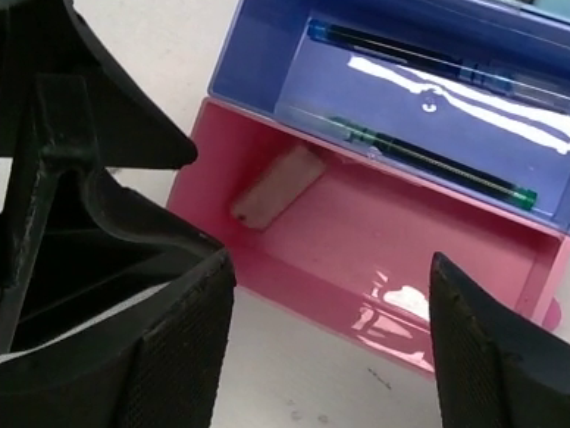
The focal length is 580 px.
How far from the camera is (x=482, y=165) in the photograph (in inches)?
10.99

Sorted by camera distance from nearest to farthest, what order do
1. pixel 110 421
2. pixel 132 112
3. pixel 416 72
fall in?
pixel 110 421
pixel 132 112
pixel 416 72

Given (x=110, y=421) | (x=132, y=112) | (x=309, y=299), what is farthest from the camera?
(x=309, y=299)

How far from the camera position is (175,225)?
0.637 feet

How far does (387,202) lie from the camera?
0.298 metres

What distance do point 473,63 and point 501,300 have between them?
0.120 m

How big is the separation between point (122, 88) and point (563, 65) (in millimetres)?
188

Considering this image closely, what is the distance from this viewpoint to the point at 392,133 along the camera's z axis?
29.6 centimetres

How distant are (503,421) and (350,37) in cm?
25.8

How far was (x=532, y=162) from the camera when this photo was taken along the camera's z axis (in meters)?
0.271

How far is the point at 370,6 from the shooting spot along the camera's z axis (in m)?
0.288

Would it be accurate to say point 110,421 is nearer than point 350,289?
Yes

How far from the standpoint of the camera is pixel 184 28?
34.6 centimetres

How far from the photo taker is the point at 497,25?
0.236 meters

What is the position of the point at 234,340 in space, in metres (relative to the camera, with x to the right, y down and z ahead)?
(-0.028, 0.072, 0.336)

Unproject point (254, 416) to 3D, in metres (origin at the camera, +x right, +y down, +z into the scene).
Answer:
(-0.016, 0.115, 0.332)

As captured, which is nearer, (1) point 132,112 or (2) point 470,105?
(1) point 132,112

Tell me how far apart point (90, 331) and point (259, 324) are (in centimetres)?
23.7

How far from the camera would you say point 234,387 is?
13.24 inches

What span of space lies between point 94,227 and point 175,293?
0.228ft

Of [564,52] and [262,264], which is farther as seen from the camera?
[262,264]

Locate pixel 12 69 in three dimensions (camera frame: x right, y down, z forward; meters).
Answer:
(-0.081, -0.043, 0.180)

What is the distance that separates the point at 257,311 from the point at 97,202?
0.187 metres
